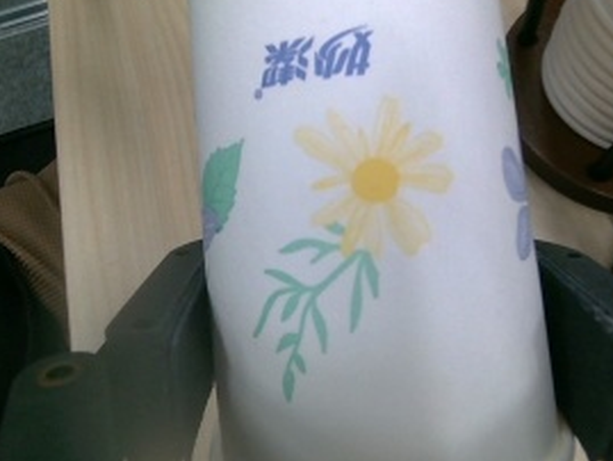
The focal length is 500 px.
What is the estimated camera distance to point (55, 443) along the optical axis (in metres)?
0.05

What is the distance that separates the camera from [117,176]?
0.21m

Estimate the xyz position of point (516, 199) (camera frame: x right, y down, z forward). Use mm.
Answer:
(26, -4, 61)

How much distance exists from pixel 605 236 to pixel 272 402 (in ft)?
0.54

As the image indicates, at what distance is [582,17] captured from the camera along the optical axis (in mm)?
153

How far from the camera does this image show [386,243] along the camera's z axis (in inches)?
2.16

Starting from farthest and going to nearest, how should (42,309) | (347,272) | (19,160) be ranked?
(19,160) → (42,309) → (347,272)

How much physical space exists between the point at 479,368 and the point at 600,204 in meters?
0.15

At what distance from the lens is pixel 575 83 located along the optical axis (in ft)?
0.55

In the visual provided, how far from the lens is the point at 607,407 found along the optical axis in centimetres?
6.0

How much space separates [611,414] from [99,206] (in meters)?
0.19

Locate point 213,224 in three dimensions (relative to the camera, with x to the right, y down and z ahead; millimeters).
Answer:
(-12, -1, 66)

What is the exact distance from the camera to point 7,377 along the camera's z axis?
0.778 ft

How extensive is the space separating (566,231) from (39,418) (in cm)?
17.7

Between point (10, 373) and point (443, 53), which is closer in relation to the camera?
point (443, 53)

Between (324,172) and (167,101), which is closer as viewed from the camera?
(324,172)

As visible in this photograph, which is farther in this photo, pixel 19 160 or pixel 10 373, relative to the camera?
pixel 19 160

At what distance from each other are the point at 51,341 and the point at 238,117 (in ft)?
0.81

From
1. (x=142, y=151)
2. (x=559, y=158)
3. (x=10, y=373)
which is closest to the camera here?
(x=559, y=158)

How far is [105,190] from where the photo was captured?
207mm

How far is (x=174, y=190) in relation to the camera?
0.20 meters

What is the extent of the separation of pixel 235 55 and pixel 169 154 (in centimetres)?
15.6

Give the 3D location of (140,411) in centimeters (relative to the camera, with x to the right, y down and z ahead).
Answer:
(-2.0, 2.2, 6.1)
